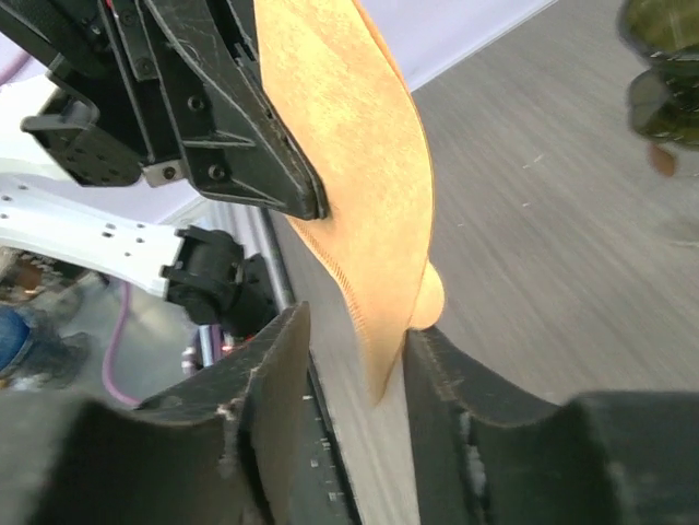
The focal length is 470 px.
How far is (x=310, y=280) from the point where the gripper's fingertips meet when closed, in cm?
45.1

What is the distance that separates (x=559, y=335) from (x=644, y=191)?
6.79 inches

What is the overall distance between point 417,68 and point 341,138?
0.664 meters

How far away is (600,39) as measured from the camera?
590 millimetres

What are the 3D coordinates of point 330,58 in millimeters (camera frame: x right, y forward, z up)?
(-5, 128, 55)

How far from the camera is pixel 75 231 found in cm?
45.7

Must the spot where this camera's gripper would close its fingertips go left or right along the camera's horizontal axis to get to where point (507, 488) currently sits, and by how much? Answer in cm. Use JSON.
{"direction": "right", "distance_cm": 1.6}

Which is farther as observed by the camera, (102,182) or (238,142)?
(102,182)

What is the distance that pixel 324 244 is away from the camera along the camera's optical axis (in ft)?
0.591

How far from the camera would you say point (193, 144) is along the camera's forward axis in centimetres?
20.1

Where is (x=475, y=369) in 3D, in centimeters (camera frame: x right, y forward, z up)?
(2.5, 9.4, -2.1)

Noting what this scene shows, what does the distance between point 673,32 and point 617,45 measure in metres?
0.306

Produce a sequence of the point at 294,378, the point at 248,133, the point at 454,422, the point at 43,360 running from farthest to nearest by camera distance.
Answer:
1. the point at 43,360
2. the point at 248,133
3. the point at 294,378
4. the point at 454,422

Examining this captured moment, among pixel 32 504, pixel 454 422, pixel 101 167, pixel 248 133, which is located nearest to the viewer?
pixel 32 504

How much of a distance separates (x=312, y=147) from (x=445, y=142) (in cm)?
49.7

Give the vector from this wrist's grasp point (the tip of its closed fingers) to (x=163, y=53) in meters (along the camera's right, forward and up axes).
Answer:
(-0.076, 0.040, 0.101)

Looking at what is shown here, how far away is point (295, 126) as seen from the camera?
0.161 meters

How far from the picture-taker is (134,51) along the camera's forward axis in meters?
0.192

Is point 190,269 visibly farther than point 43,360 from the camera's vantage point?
No

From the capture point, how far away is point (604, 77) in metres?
0.555

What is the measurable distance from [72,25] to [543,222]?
0.430 m

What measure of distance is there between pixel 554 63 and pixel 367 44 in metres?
0.592

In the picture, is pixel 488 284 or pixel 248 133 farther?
pixel 488 284

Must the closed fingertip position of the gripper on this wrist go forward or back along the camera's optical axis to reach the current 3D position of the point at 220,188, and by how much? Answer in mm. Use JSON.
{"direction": "forward", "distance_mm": 59}

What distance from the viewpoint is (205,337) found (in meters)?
0.626

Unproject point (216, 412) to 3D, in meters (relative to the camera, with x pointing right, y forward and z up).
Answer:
(-0.019, 0.068, -0.021)

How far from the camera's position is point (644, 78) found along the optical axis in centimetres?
34.8
